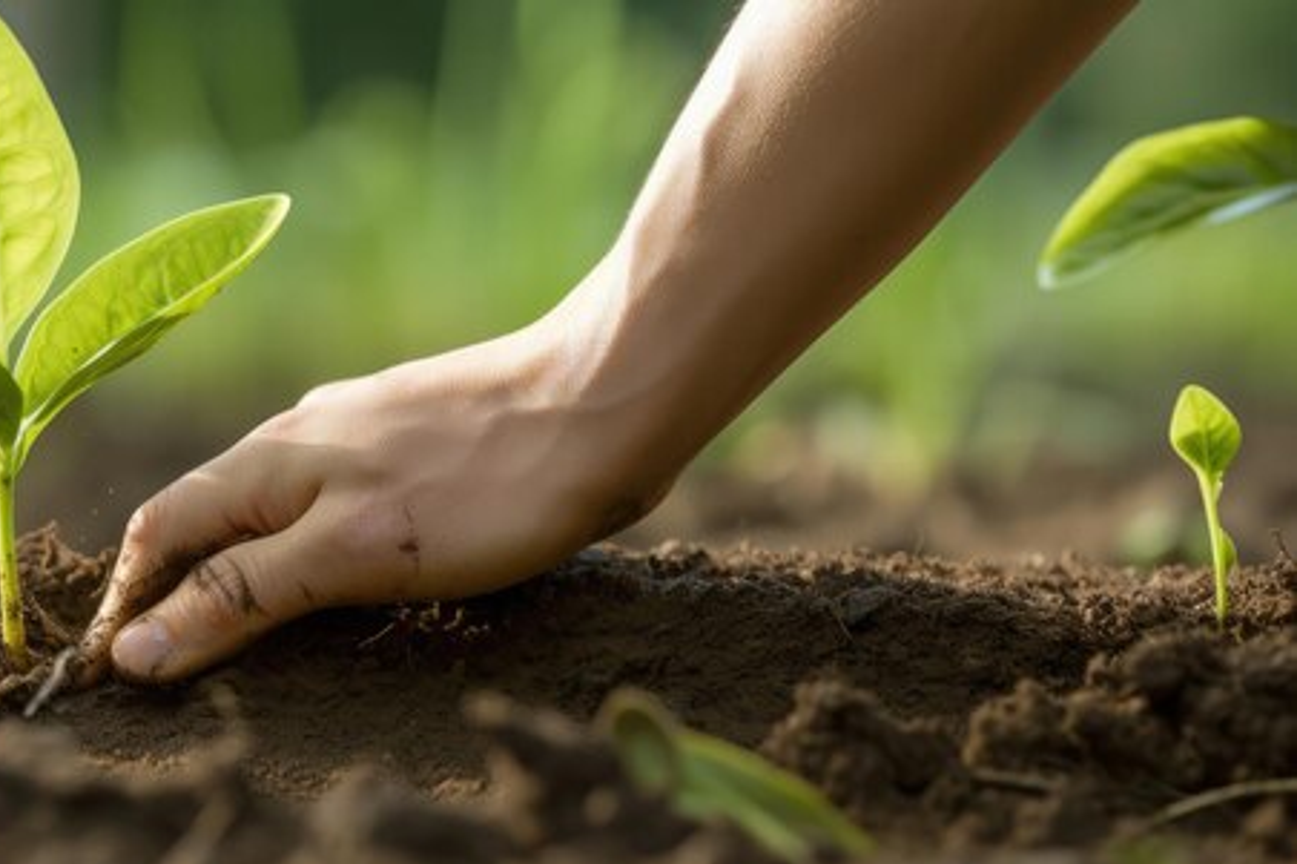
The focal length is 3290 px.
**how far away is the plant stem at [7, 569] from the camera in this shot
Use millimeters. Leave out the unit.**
841

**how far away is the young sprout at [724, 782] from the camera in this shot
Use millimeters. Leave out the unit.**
654

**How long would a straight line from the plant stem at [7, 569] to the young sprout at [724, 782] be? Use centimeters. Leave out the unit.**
25.2

